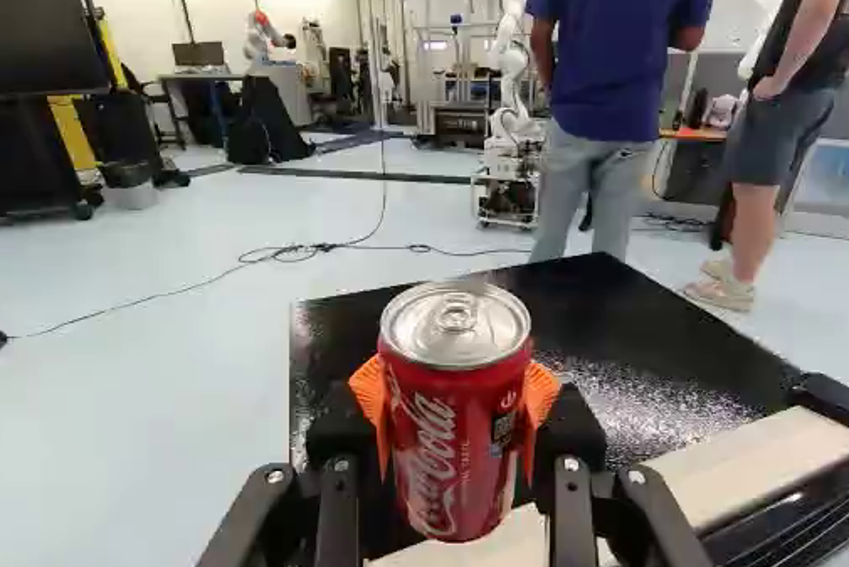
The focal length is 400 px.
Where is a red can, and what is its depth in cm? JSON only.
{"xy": [439, 458], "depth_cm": 15.2}
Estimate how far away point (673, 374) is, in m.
0.381
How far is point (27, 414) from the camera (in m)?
1.376
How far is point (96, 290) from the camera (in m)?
2.181
